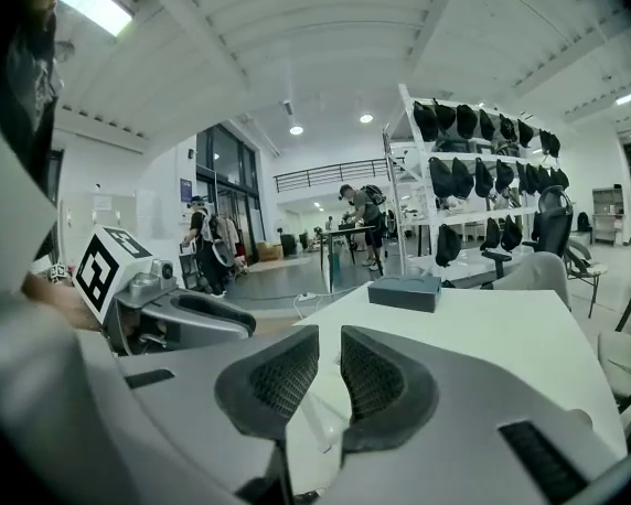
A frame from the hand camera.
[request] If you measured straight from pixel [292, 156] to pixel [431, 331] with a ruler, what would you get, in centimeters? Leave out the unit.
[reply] 675.9
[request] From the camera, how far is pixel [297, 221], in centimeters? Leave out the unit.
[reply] 599.4
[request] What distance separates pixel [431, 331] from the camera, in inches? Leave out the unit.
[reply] 14.3
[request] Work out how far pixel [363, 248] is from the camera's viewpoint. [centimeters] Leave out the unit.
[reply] 436.1
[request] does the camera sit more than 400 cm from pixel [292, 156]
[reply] Yes
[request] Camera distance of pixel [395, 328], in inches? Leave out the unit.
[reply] 16.8
